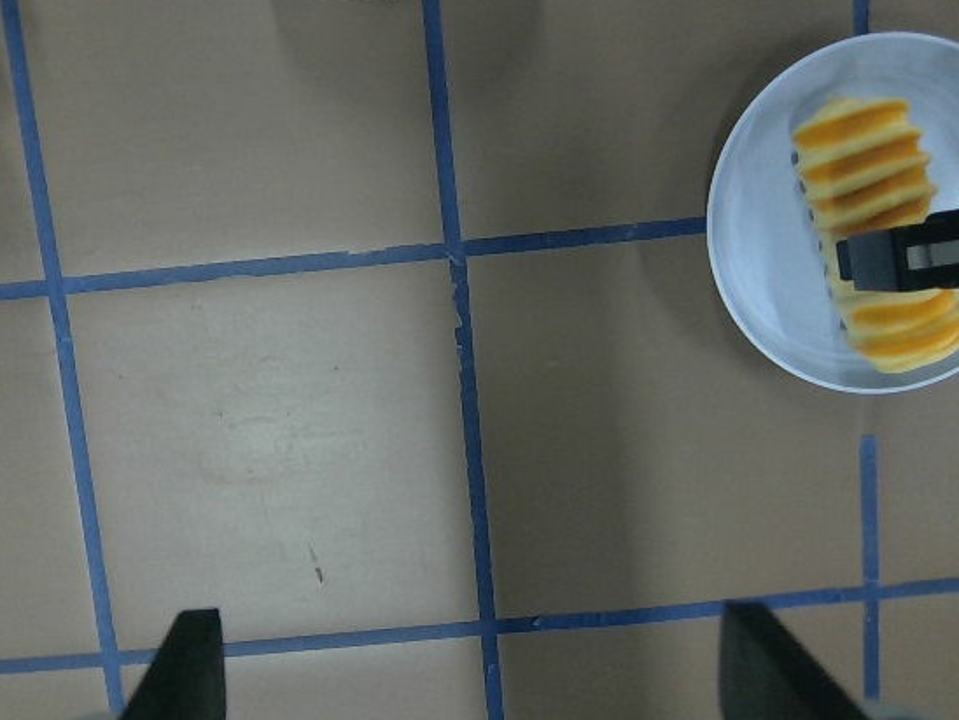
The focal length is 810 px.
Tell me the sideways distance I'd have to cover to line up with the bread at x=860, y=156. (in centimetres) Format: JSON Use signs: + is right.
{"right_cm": 22.8}
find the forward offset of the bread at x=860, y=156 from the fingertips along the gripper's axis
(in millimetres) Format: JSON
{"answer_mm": 288}
